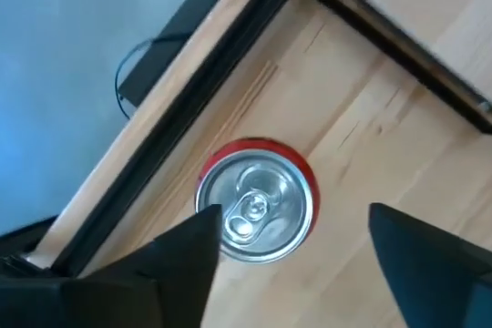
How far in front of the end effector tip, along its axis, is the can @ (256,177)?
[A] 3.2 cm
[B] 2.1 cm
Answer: [B]
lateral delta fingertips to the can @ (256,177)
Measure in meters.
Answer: Left by 0.017 m.
